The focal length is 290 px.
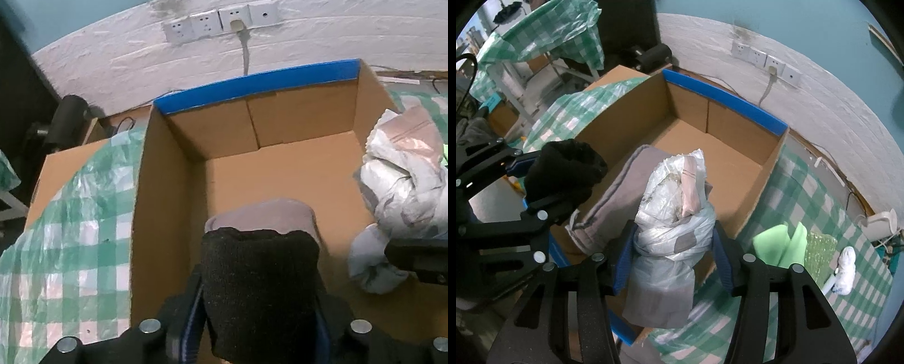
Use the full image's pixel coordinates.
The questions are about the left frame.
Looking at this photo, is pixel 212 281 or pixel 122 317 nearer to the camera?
pixel 212 281

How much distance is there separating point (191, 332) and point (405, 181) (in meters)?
0.108

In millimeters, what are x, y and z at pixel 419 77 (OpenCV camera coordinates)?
(706, -404, 817)

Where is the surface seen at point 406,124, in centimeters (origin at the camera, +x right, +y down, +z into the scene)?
(8.5, -2.9, 11.2)

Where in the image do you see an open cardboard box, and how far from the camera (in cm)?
[282, 174], 32.7 cm

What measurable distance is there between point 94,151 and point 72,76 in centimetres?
66.0

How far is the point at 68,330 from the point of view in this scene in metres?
0.286

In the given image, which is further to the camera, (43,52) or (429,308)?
(43,52)

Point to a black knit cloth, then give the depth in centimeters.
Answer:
[263, 294], 8.3 centimeters

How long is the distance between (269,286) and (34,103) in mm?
1042

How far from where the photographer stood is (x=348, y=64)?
0.818 ft

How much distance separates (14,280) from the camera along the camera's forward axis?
1.005 ft

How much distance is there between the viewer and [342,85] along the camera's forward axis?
273 mm

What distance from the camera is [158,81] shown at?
924 millimetres

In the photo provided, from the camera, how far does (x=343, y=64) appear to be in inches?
9.85

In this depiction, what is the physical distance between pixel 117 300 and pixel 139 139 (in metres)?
0.222

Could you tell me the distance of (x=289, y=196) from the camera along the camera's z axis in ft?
1.015

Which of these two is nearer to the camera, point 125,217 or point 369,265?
point 369,265

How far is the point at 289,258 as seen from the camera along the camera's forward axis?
87mm
